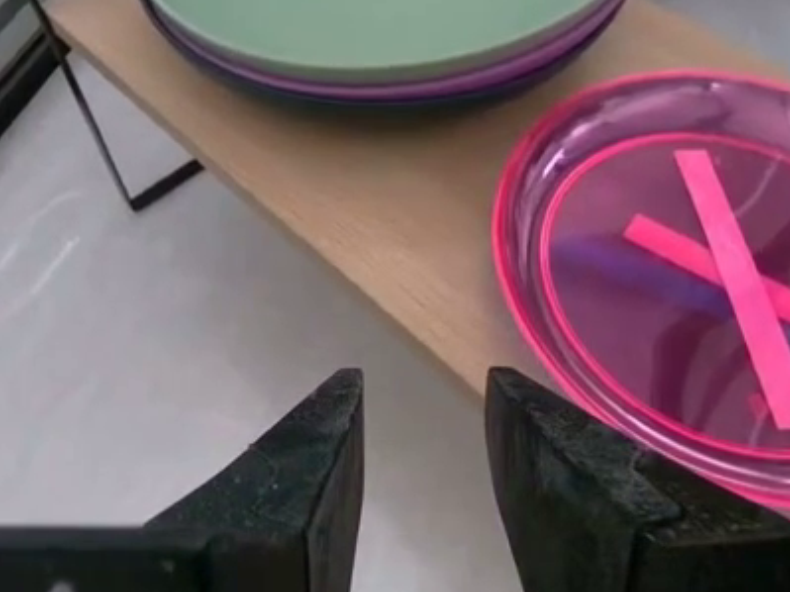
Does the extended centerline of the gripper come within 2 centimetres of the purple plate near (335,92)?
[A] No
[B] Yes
A
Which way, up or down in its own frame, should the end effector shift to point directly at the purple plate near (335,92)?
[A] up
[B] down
A
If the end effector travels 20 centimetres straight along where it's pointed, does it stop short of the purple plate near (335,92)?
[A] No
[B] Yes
A
